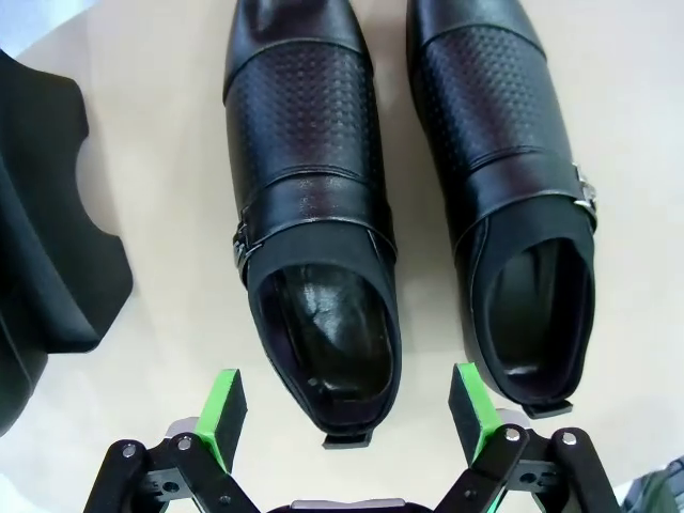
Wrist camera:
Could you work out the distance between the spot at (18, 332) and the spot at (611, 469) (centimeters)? 58.5 cm
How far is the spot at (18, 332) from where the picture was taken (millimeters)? 186 mm
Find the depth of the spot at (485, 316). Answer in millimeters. 169 mm
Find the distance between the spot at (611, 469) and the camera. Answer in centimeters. 33.6 cm
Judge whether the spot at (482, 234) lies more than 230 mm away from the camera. No
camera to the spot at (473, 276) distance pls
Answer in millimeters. 163 mm
